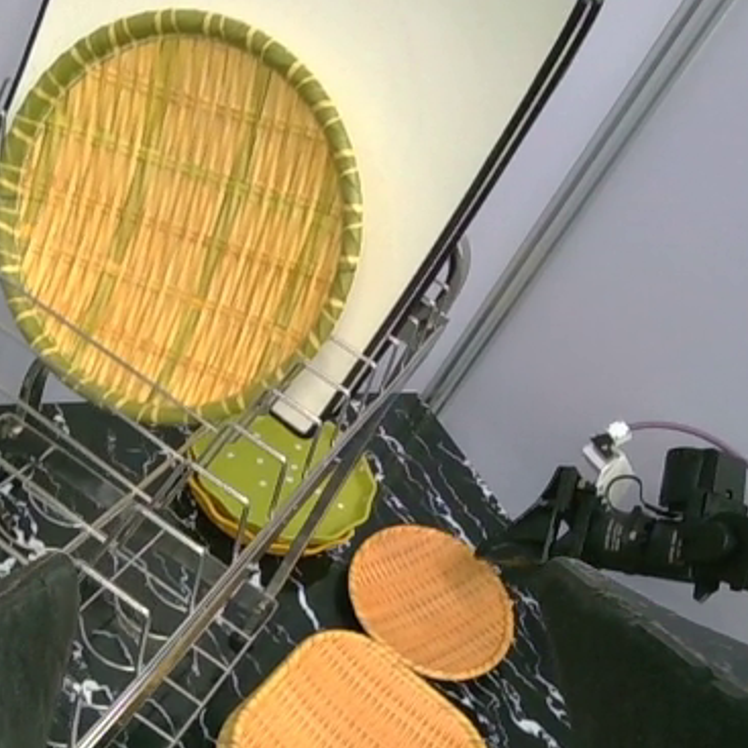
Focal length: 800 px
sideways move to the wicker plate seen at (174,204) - Left by 2.7 in.
